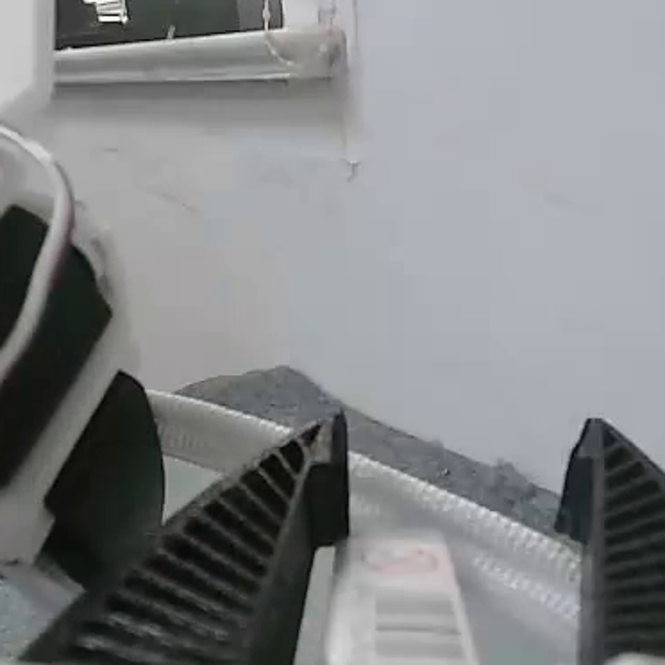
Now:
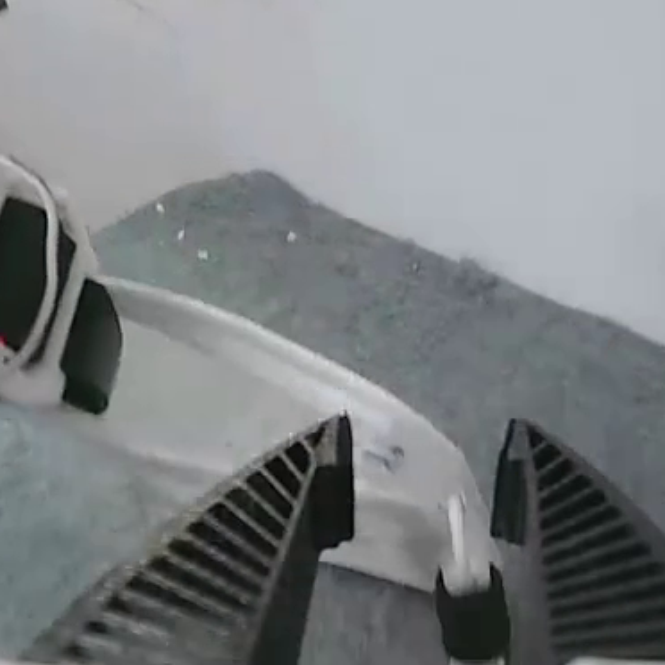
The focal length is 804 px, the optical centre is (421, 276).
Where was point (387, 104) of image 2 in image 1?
[419, 290]
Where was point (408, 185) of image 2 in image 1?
[439, 378]
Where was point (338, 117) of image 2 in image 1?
[368, 305]
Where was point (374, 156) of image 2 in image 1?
[404, 346]
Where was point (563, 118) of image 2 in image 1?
[613, 300]
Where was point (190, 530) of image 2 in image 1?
on the gripper
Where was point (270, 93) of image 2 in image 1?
[299, 282]
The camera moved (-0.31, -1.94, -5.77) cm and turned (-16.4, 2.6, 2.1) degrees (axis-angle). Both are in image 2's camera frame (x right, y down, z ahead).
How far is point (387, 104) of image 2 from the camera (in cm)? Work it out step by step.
In image 1: (419, 290)
Lens distortion: small
With the camera's turn undone = (419, 290) rotated by (16.4, -2.6, -2.1) degrees = (378, 55)
Shift in y = 55 − 104 = -49 px
Pixels from centre = 55 − 276 = -221 px
Depth = (focal length × move down − pixels from centre × move ahead) ÷ shift = (804 × (-1.94) − (-221) × (-5.77)) ÷ (-49) = (-1559.76 − 1275.17) ÷ (-49) = -2834.93 ÷ (-49) = 57.9 cm
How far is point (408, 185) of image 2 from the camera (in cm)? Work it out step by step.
In image 1: (439, 378)
Lens distortion: small
With the camera's turn undone = (439, 378) rotated by (16.4, -2.6, -2.1) degrees = (402, 146)
Shift in y = 146 − 185 = -39 px
Pixels from centre = 146 − 276 = -130 px
Depth = (focal length × move down − pixels from centre × move ahead) ÷ shift = (804 × (-1.94) − (-130) × (-5.77)) ÷ (-39) = (-1559.76 − 750.1) ÷ (-39) = -2309.86 ÷ (-39) = 59.2 cm
